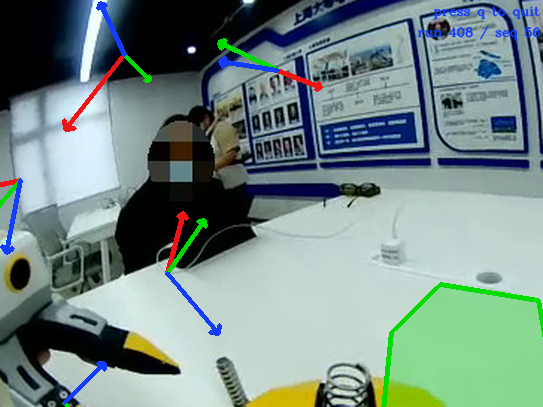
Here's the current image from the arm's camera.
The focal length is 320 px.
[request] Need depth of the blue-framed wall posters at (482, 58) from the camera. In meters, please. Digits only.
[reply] 1.58
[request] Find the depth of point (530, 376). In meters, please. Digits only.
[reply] 0.18
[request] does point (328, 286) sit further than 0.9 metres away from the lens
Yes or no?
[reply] no
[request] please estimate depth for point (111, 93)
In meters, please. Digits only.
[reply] 4.14
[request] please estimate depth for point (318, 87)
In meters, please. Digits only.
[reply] 2.87
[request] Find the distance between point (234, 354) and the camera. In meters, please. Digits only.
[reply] 0.35
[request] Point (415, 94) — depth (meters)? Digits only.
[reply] 2.09
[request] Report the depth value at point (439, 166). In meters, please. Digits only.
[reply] 2.08
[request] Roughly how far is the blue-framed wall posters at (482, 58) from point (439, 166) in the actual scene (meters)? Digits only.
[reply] 0.88
